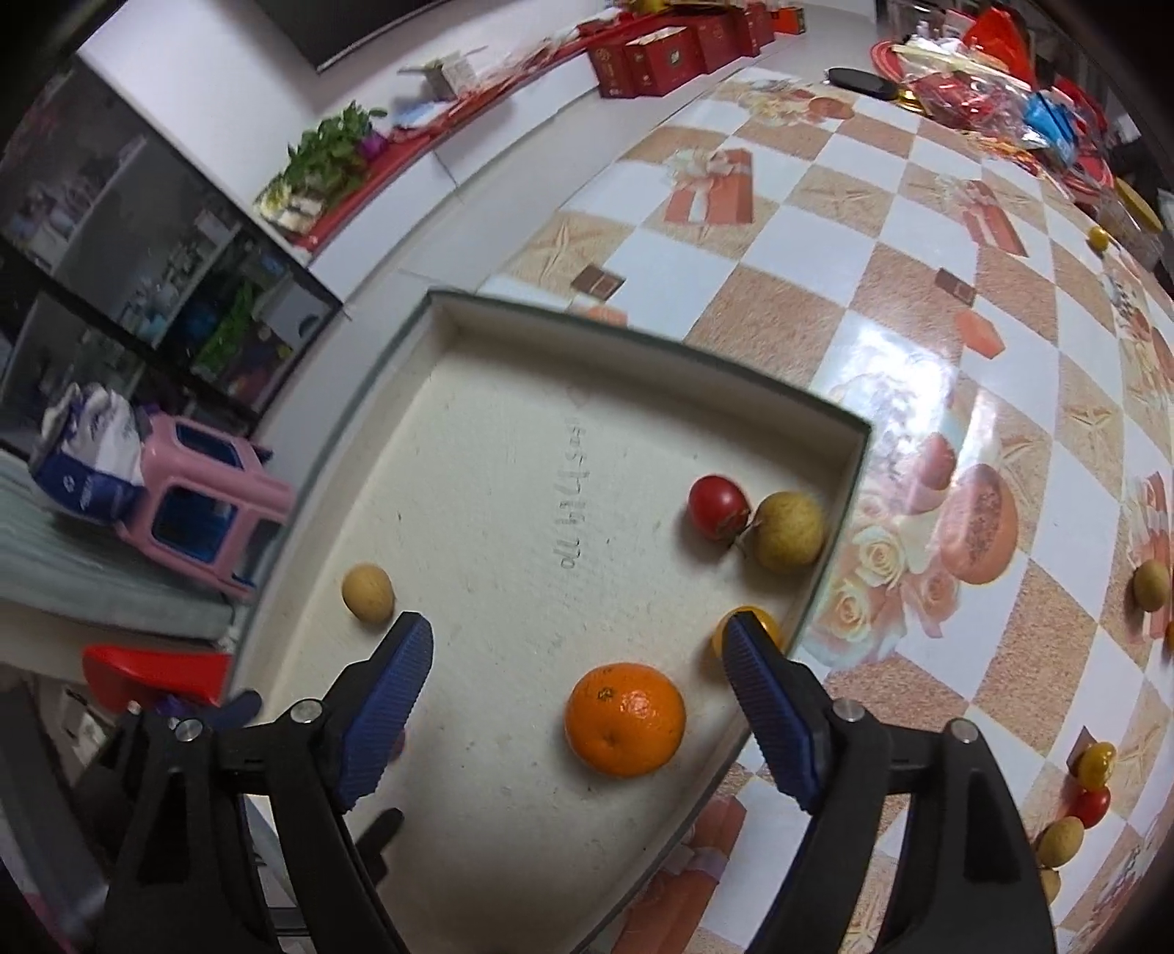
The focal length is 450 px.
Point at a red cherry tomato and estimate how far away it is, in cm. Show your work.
Position in the image: (719, 508)
Edge pixels: (694, 484), (741, 531)
Apparent span = √((741 − 694)² + (531 − 484)²) = 66 px
Real span ≈ 2.3 cm
Distance = focal length × real span ÷ apparent span = 450 × 2.3 ÷ 66 = 15.7 cm
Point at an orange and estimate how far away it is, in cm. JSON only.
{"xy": [625, 710], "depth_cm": 12.2}
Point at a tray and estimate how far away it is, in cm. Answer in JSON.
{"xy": [450, 472], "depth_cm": 20.4}
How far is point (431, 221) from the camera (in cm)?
125.8
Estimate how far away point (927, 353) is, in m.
0.157
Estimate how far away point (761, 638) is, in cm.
9.4
